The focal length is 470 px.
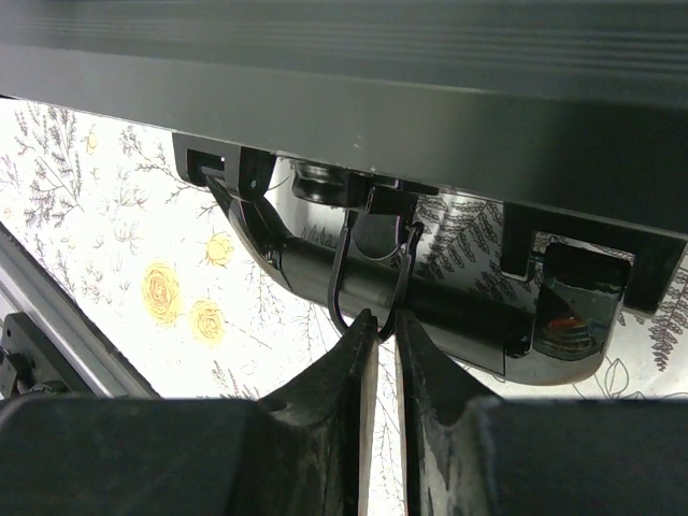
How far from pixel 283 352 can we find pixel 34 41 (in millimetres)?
143

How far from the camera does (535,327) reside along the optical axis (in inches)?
4.51

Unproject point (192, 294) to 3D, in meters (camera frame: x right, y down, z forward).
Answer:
(-0.077, 0.019, 0.248)

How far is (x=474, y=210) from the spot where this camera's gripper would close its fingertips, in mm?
48

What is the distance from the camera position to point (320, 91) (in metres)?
0.069

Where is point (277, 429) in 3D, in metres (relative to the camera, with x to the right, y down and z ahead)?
(-0.006, 0.015, 0.041)

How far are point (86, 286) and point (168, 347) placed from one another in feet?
0.289

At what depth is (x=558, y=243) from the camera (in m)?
0.098

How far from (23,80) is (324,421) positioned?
123 millimetres

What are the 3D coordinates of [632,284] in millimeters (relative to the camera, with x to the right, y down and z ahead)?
(58, 5, 89)

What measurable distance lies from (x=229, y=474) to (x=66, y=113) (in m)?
0.341

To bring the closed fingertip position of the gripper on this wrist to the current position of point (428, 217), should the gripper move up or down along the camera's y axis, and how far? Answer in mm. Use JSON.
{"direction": "up", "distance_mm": 34}

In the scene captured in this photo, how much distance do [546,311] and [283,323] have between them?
12.9 cm

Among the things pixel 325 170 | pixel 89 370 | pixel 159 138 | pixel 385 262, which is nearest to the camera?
pixel 325 170

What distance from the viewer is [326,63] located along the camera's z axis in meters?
0.066

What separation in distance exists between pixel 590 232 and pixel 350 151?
0.169 ft

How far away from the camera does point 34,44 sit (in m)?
0.113

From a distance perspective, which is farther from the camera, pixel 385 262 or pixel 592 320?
pixel 385 262

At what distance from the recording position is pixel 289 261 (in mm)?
176

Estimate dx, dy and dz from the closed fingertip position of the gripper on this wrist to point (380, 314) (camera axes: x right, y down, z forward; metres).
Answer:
(-0.001, -0.001, 0.005)

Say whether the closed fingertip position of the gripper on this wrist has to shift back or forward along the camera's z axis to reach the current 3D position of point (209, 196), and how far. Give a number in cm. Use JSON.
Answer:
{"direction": "forward", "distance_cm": 8.7}

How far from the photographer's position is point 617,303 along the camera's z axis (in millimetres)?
94

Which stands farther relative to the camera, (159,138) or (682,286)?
(159,138)

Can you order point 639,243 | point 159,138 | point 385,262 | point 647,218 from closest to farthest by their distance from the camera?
point 647,218
point 639,243
point 385,262
point 159,138

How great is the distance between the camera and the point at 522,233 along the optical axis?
9.8cm

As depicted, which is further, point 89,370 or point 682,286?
point 89,370

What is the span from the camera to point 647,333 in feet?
0.415
